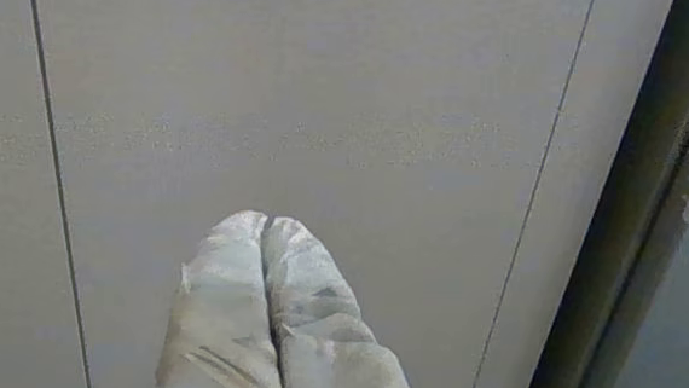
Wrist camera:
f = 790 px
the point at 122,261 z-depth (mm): 808
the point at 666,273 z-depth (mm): 830
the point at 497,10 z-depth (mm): 731
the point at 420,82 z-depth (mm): 756
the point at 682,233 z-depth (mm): 807
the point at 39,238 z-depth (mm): 769
